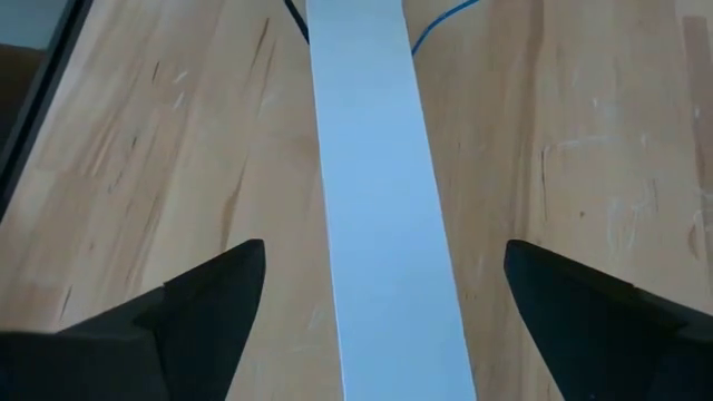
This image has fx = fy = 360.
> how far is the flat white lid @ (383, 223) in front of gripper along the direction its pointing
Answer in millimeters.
42 millimeters
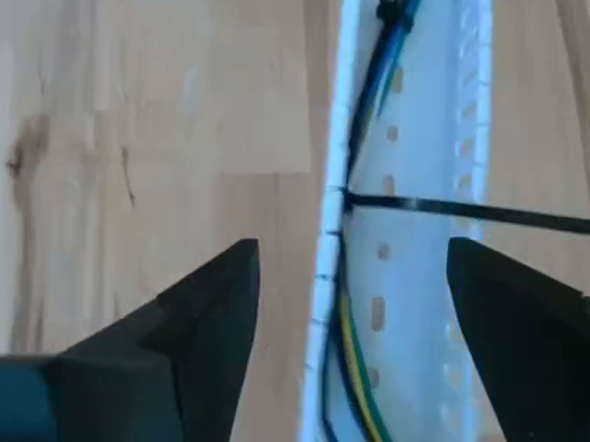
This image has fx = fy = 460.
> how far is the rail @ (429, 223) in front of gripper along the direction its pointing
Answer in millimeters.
79 millimeters
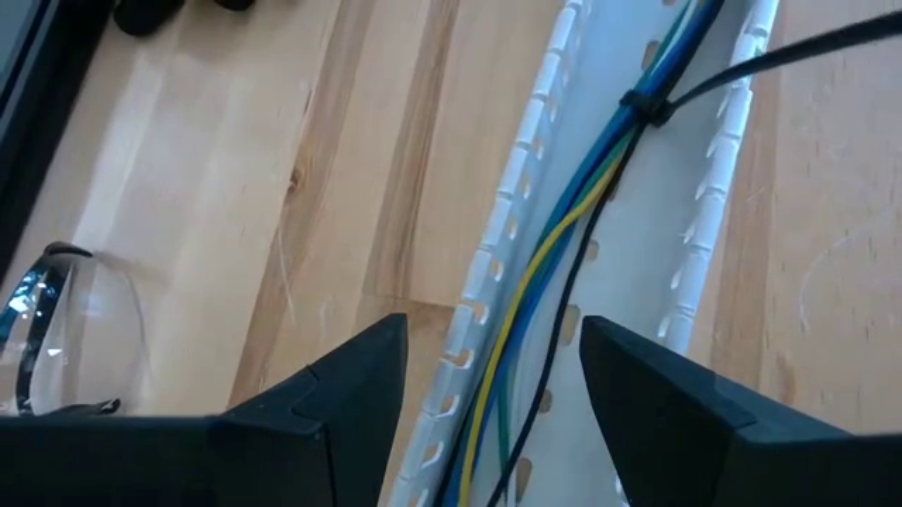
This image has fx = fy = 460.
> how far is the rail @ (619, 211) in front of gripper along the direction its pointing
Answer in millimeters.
56 millimeters
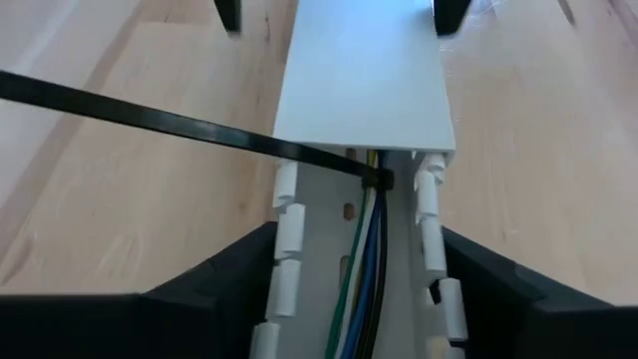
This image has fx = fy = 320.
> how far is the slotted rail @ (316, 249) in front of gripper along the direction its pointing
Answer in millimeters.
17 millimeters
